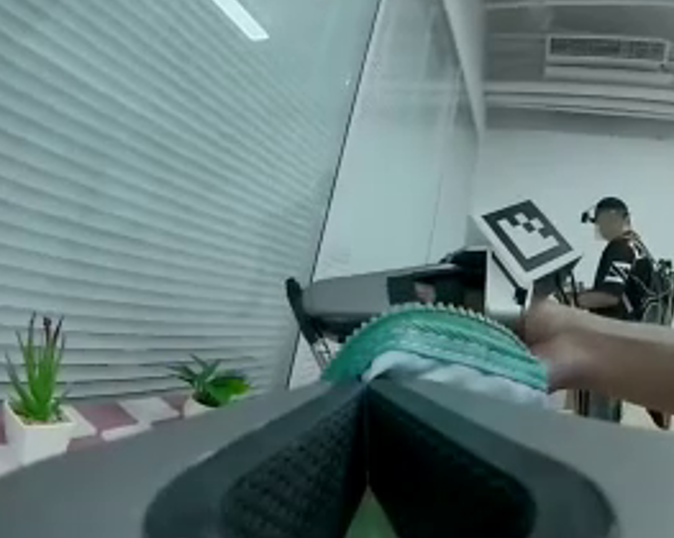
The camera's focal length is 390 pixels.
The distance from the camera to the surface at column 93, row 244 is 44.3 centimetres.
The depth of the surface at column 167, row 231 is 54.1 centimetres.
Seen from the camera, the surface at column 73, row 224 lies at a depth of 41.3 centimetres.
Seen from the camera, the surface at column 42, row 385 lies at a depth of 29.4 centimetres.
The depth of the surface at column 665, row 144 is 248.6 centimetres.
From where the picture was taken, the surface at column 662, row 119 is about 249.5 centimetres away.
